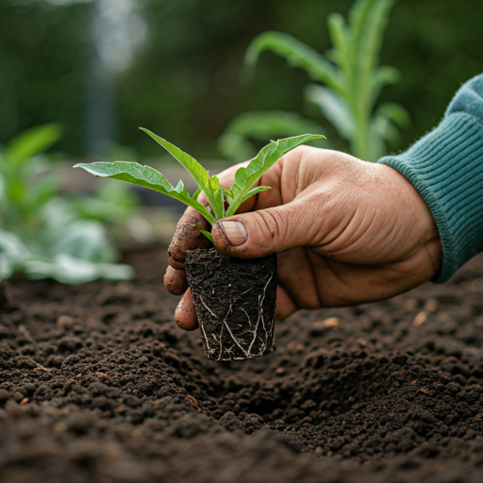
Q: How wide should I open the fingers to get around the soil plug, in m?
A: roughly 0.040 metres
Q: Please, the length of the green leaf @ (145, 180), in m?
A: About 0.066 metres.
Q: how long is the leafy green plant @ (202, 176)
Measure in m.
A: Around 0.115 metres long.
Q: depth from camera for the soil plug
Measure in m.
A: Roughly 0.351 metres from the viewpoint.
